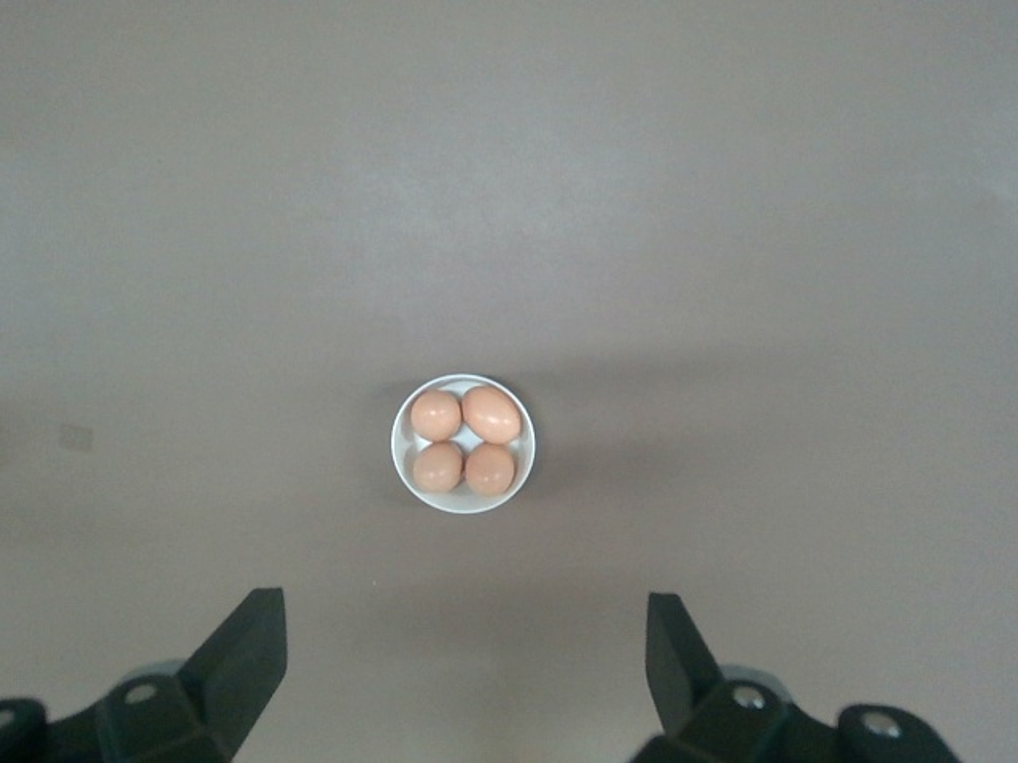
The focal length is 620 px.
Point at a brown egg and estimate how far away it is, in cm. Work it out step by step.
Pixel: (489, 409)
Opposite edges: (468, 391), (514, 437)
Size in pixels = √((514 − 468)² + (437 − 391)²) = 65 px
Physical size ≈ 5.5 cm
Depth = focal length × physical size ÷ size in pixels = 620 × 5.5 ÷ 65 = 52.5 cm
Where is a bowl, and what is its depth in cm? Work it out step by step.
Pixel: (462, 499)
Opposite edges: (392, 443), (535, 443)
Size in pixels = 535 − 392 = 143 px
Physical size ≈ 12.1 cm
Depth = focal length × physical size ÷ size in pixels = 620 × 12.1 ÷ 143 = 52.5 cm
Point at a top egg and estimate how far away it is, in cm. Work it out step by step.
Pixel: (436, 417)
Opposite edges: (436, 390), (436, 441)
Size in pixels = 441 − 390 = 51 px
Physical size ≈ 4.2 cm
Depth = focal length × physical size ÷ size in pixels = 620 × 4.2 ÷ 51 = 51.1 cm
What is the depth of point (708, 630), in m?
0.59
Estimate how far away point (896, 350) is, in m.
0.54
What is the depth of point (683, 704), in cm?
11.8
